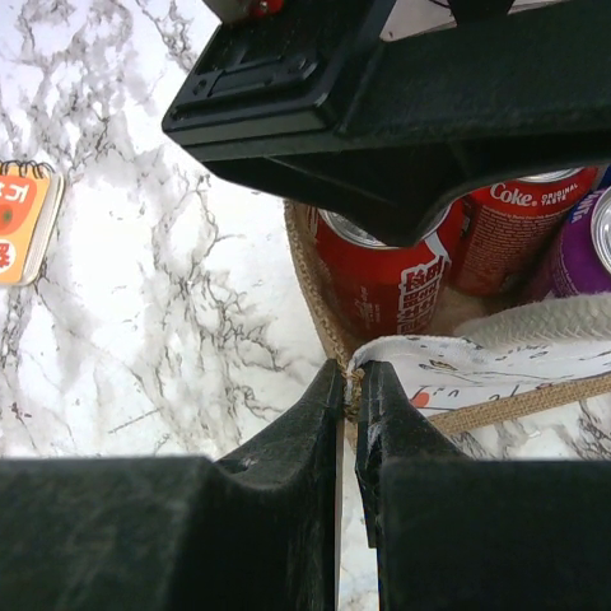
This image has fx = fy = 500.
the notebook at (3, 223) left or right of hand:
Left
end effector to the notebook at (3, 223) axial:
6.4in
